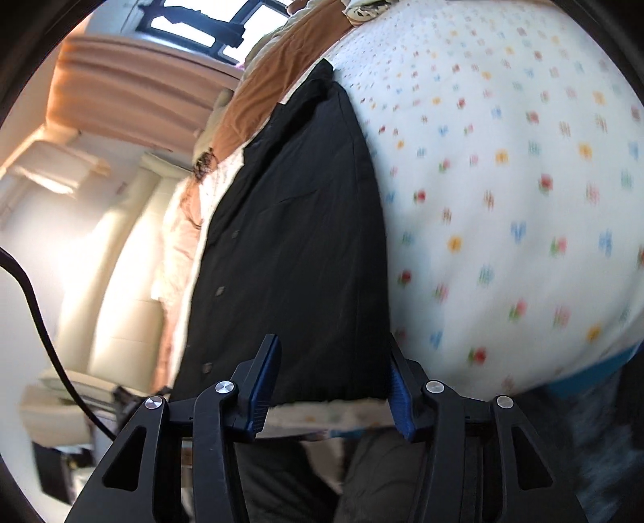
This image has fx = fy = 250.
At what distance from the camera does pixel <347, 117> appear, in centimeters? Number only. 21.1
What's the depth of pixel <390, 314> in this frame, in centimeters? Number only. 11.6
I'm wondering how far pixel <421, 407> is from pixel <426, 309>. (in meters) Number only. 0.045
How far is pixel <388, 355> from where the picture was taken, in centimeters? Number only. 9.9
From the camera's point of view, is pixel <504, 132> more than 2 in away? yes
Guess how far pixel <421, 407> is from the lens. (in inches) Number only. 2.7
